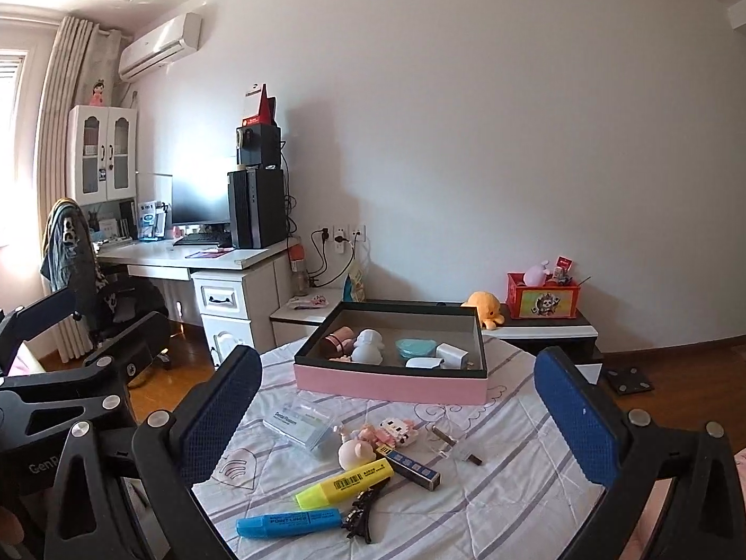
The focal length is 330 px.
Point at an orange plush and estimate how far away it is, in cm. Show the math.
Position in the image: (491, 311)
Edge pixels: (472, 293), (501, 324)
Apparent size = sqrt((501 - 472)^2 + (324 - 293)^2) = 42 px
Physical size: about 18.7 cm
Distance from the camera = focal length * physical size / apparent size = 330 * 18.7 / 42 = 146.9 cm
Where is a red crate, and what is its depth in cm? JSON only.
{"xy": [550, 301], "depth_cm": 137.2}
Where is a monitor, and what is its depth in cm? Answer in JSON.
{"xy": [200, 186], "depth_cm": 158.8}
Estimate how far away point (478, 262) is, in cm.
160.0
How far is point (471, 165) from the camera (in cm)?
151.6
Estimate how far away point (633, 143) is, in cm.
134.4
